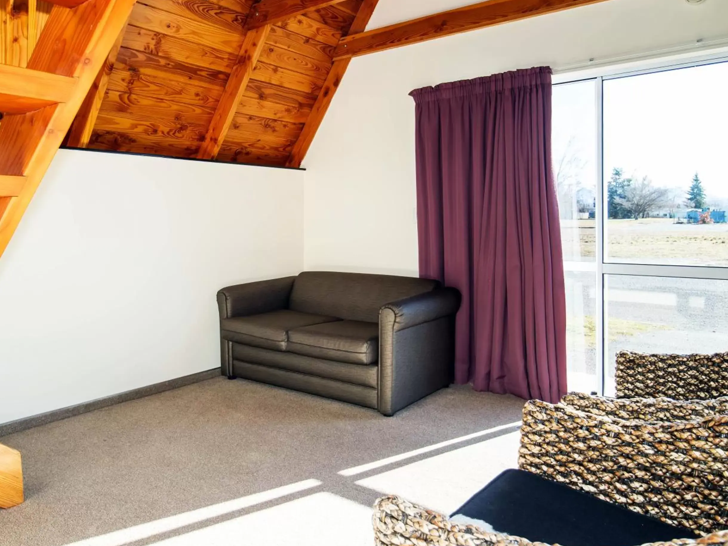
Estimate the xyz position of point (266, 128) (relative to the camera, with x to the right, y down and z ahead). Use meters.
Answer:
(-0.80, -1.19, 4.79)

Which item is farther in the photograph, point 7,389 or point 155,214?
point 155,214

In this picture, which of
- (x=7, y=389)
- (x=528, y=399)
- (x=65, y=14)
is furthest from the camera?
(x=528, y=399)

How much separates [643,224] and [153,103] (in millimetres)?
3299

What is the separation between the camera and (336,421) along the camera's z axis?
3482mm

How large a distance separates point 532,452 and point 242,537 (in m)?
1.18

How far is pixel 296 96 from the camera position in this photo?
4796 millimetres

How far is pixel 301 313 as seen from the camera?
460 cm

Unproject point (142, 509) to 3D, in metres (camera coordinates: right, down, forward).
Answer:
(-0.93, 1.00, 2.40)

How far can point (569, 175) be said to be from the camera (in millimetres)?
3950

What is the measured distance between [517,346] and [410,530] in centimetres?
292

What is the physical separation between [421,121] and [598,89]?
3.87 ft

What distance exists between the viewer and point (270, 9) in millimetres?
3876

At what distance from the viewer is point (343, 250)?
197 inches

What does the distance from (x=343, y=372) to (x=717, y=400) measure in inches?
89.8

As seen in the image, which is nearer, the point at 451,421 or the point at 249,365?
the point at 451,421

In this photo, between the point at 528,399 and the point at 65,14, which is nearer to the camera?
the point at 65,14

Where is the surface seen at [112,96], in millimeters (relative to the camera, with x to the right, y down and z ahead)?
(-1612, -1134, 3674)

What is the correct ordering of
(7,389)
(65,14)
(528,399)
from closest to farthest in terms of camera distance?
(65,14)
(7,389)
(528,399)

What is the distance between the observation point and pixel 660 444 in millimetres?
1519

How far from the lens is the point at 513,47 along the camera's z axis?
3986mm

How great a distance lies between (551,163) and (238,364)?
258 centimetres

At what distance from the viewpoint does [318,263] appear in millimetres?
5198
